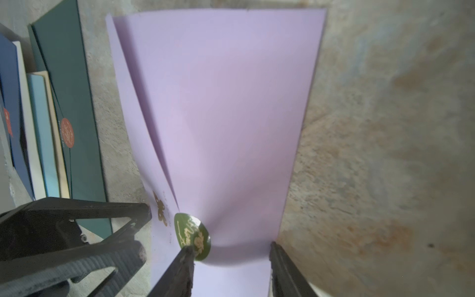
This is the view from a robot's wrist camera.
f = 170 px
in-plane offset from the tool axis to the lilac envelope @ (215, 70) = left by 0.009 meters, up by 0.087 meters
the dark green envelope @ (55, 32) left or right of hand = left
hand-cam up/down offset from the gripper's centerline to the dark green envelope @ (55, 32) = up by 0.117 meters
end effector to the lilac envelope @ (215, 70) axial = 0.032 meters
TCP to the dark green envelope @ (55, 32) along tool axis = 0.131 meters
